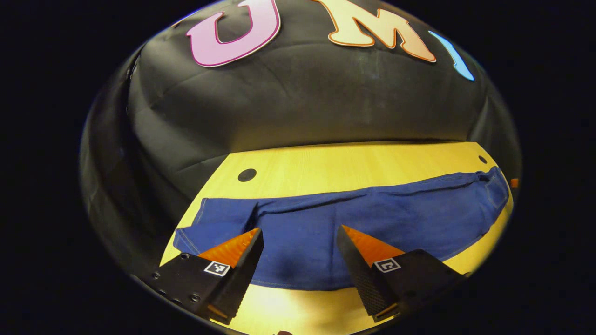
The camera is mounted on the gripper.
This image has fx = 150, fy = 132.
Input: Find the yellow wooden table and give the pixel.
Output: (349, 168)
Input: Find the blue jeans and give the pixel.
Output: (372, 218)
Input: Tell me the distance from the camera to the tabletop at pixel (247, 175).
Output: 374 millimeters
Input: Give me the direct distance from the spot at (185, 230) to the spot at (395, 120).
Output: 584 millimeters
